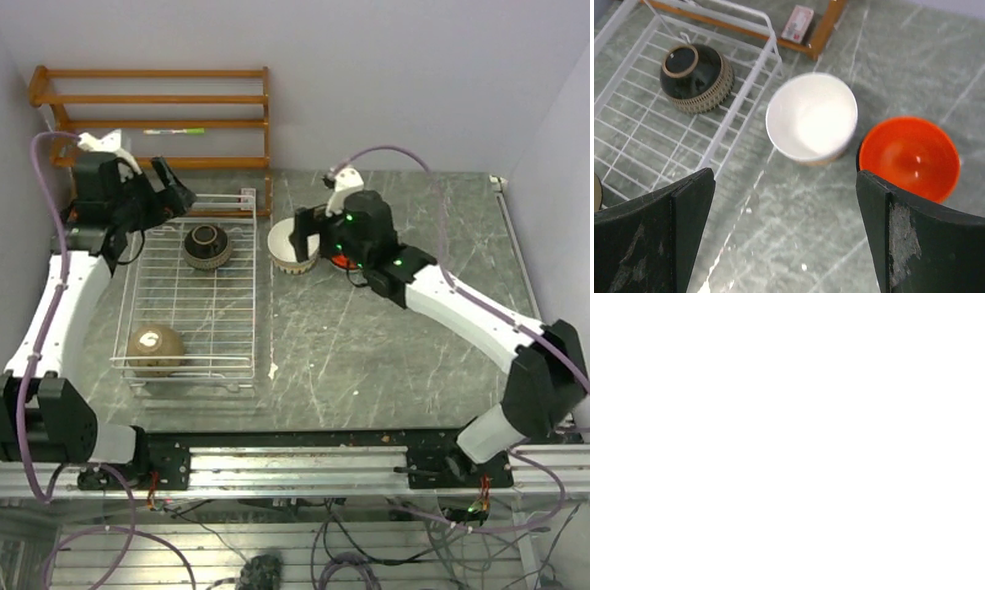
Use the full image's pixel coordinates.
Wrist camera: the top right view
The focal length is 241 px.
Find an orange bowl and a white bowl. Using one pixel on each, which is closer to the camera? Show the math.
Orange bowl: at (908, 157), depth ≈ 31.2 cm
White bowl: at (812, 118), depth ≈ 35.0 cm
Depths: 31.2 < 35.0
Answer: orange bowl
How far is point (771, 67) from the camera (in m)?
0.431
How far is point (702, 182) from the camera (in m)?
0.127
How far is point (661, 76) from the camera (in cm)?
33.9
